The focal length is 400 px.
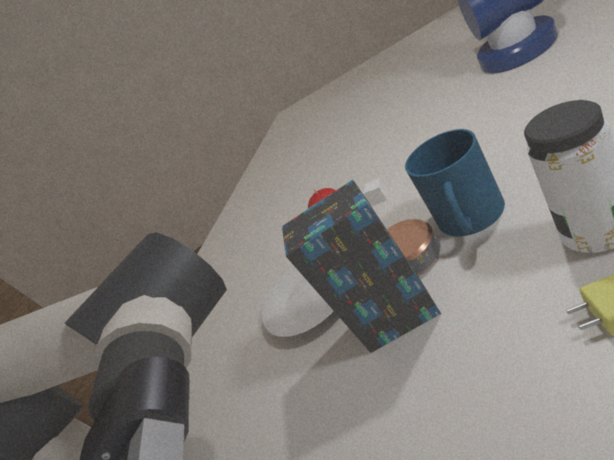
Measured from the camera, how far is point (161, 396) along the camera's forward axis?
0.850ft

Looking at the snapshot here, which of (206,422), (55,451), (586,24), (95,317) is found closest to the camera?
(95,317)

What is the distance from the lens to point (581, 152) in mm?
330

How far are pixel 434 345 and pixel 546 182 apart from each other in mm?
197

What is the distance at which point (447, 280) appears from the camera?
0.48m

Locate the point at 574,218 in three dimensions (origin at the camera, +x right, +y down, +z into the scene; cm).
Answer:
(25.1, -1.1, 37.5)

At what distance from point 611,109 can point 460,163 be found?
25.4cm

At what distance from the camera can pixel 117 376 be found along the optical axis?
0.30 meters

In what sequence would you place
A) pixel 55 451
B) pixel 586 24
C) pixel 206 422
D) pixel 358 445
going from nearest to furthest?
pixel 358 445 → pixel 55 451 → pixel 206 422 → pixel 586 24

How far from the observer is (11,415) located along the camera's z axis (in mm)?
406

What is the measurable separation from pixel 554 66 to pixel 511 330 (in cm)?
53.3

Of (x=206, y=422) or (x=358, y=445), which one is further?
(x=206, y=422)

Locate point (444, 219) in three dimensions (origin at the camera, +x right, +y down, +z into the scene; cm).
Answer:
(17.8, -1.3, 51.6)

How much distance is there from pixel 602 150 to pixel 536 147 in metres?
0.05

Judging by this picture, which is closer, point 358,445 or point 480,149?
point 358,445

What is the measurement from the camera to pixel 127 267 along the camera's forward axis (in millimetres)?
386

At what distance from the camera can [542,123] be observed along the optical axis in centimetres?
35.6

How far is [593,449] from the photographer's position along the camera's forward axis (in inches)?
11.41

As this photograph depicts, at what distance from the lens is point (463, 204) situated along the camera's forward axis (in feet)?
1.60

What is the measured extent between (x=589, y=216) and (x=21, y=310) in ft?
7.72

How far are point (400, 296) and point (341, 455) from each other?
0.17 meters

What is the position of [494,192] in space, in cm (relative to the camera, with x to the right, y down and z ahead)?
(23.4, -4.6, 49.6)

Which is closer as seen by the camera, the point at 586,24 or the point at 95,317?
the point at 95,317
